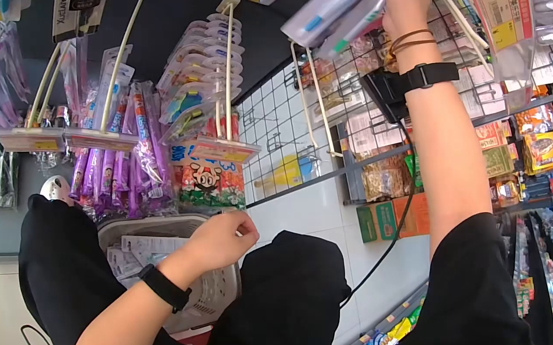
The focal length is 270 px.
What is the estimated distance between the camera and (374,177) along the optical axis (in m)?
1.475

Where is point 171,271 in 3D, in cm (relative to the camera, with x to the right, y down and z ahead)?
(-11.4, 9.9, 25.1)

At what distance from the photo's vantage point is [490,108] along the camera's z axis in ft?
1.009

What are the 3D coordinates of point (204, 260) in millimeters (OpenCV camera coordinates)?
(-80, 91, 270)

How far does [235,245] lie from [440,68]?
306mm

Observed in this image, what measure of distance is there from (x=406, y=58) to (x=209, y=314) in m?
0.665

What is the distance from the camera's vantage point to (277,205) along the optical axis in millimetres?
1789

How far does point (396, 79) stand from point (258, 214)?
173.9cm

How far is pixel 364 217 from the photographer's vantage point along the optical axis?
4.918 ft

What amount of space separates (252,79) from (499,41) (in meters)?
0.677

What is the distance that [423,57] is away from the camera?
0.233 meters

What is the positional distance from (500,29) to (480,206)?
0.178m

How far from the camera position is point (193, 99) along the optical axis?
0.392 meters

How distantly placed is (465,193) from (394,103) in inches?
5.22

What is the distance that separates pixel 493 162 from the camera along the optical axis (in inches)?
38.28

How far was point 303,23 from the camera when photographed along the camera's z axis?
0.320 m

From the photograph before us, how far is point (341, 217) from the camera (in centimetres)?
150.1

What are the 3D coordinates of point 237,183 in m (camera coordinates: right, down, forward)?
(-0.099, 0.028, 0.676)
